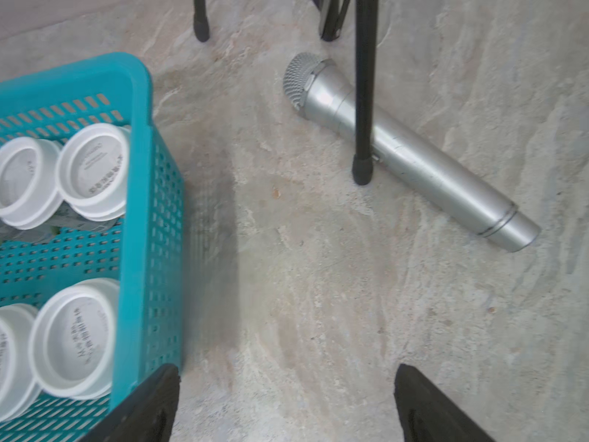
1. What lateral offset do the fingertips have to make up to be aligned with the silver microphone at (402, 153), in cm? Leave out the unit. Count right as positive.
9.2
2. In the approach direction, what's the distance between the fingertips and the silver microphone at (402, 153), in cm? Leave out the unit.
14.2
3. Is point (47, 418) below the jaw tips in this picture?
yes
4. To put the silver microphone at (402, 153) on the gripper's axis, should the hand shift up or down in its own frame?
up
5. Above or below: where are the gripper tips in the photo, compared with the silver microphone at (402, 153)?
below
